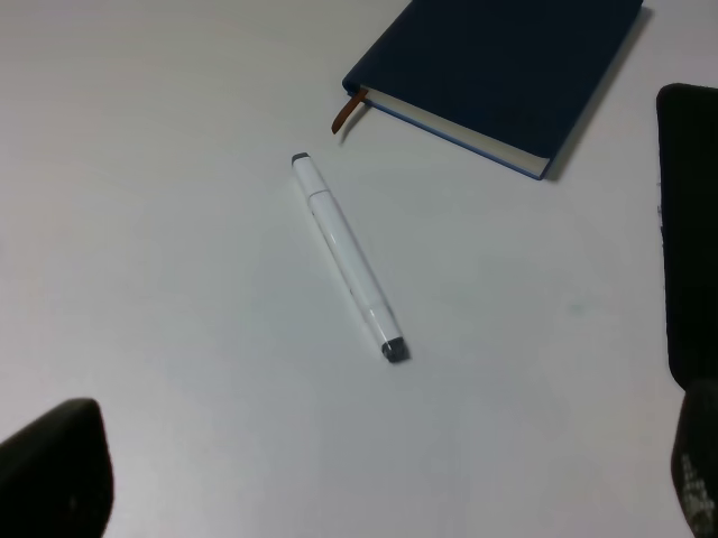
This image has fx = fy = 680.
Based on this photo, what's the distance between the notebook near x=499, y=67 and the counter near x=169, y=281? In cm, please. The counter near x=169, y=281 lies at a distance from the notebook near x=499, y=67 of about 27.1 cm.
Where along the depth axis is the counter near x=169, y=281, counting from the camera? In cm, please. The counter near x=169, y=281 sits 40.7 cm from the camera.
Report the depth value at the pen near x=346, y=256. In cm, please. The estimated depth of the pen near x=346, y=256 from the camera is 41.5 cm.
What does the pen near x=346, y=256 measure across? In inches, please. The true width of the pen near x=346, y=256 is 0.7 in.
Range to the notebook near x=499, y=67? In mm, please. The notebook near x=499, y=67 has a depth from the camera of 484 mm.
